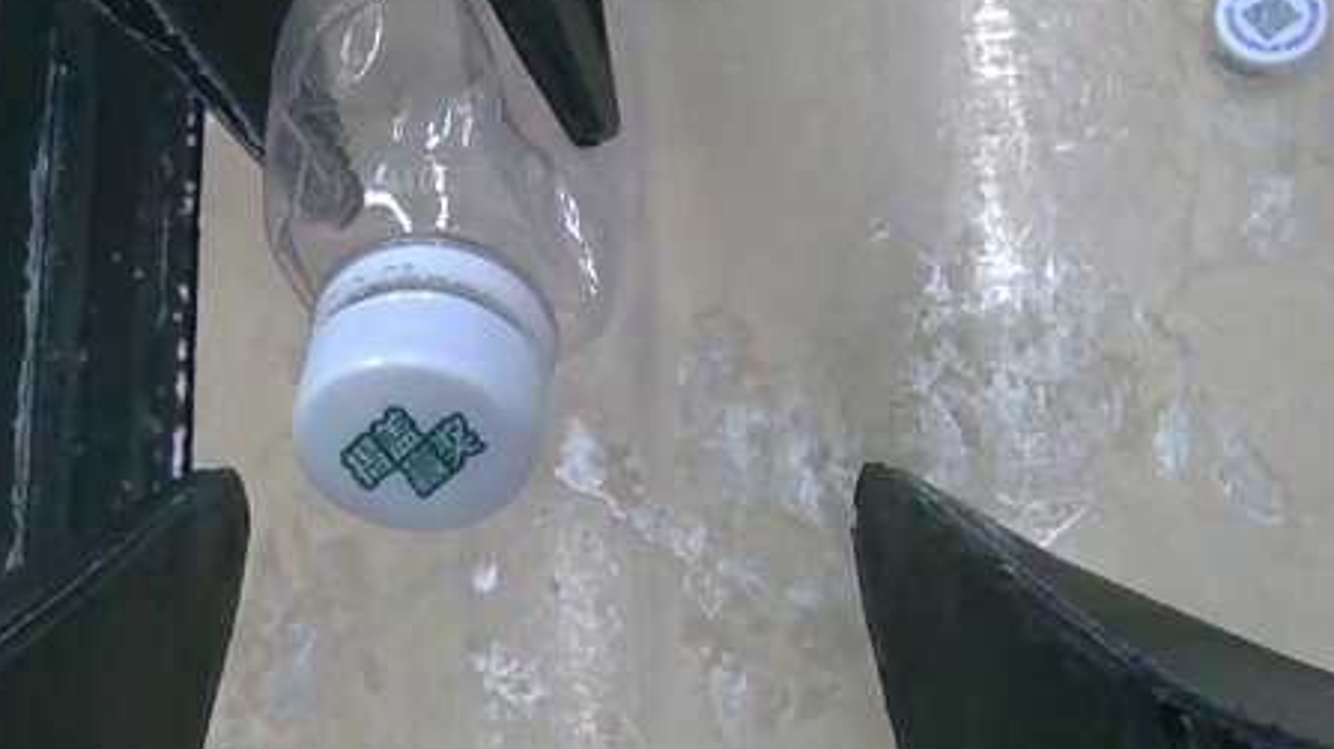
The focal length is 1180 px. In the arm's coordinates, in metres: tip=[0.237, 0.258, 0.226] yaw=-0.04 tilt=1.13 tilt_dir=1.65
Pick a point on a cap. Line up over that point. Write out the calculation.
Cap: pixel (425, 410)
Spot straight below the gripper: (543, 496)
Error right in the image ≈ -0.008 m
Error up in the image ≈ 0.008 m
Image right, in the arm's axes = (cos(yaw), sin(yaw)) = (cos(-0.04), sin(-0.04)) = (0.999, -0.040)
Image up, in the arm's axes = (-sin(yaw), cos(yaw)) = (0.040, 0.999)
Move = error right × image right + error up × image up = -0.008 × (0.999, -0.040) + 0.008 × (0.040, 0.999) = (-0.008, 0.008) m
Target = tip + move = (0.237, 0.258) + (-0.008, 0.008) = (0.229, 0.266) m
Distance to move = √((-0.008)² + 0.008²) = 0.011 m
Lined up already (within 0.02 m)? 0.011 < 0.02, so yes
